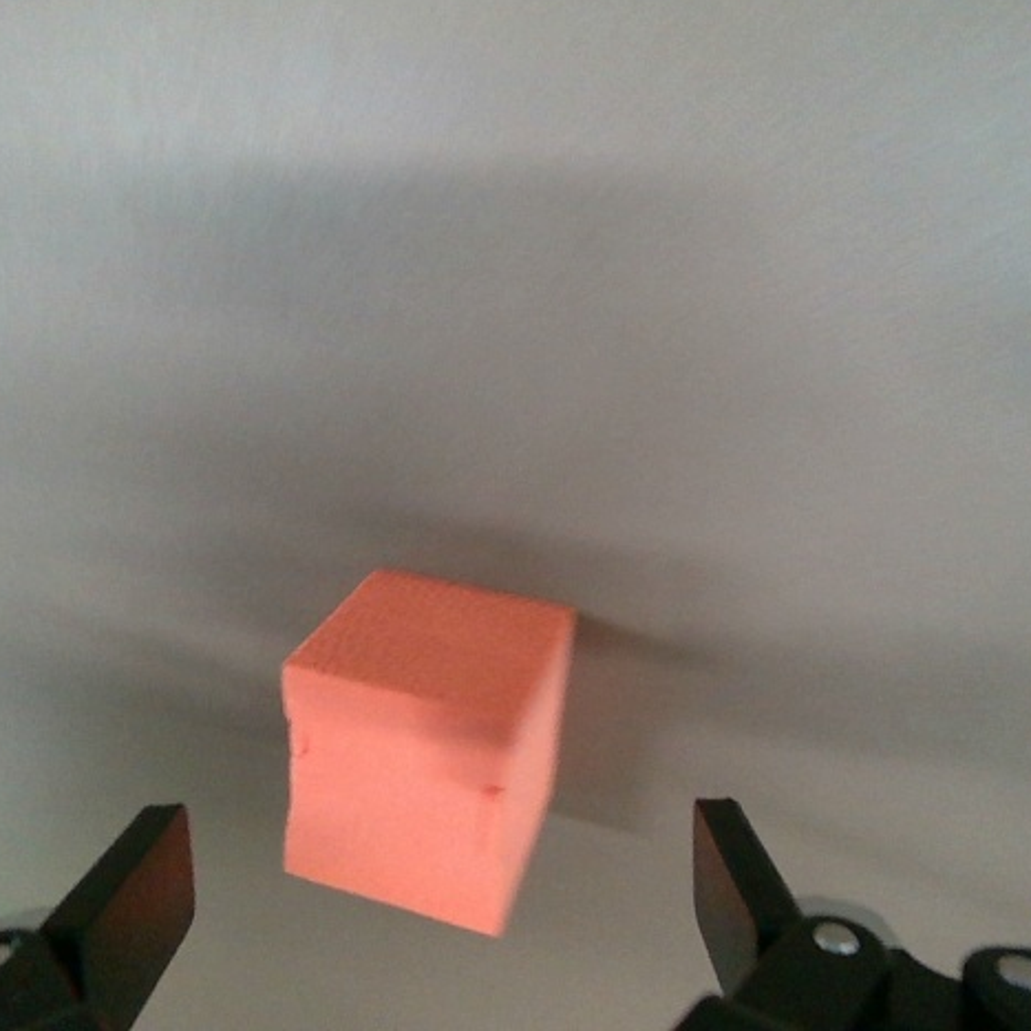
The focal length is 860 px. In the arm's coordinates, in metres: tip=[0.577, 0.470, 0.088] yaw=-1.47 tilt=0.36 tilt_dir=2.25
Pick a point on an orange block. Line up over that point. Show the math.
Orange block: at (422, 694)
Where the gripper would land: (486, 739)
Gap right in the image ≈ -0.015 m
Gap up in the image ≈ 0.007 m
Image right, in the arm's axes = (cos(yaw), sin(yaw)) = (cos(-1.47), sin(-1.47)) = (0.101, -0.995)
Image up, in the arm's axes = (-sin(yaw), cos(yaw)) = (0.995, 0.101)
Move = gap right · image right + gap up · image up = -0.015 · (0.101, -0.995) + 0.007 · (0.995, 0.101) = (0.005, 0.016) m
Target = tip + move = (0.577, 0.470) + (0.005, 0.016) = (0.582, 0.486) m
Distance to move = √(0.005² + 0.016²) = 0.017 m
Already lined up (within 0.02 m)? 0.017 < 0.02, so yes
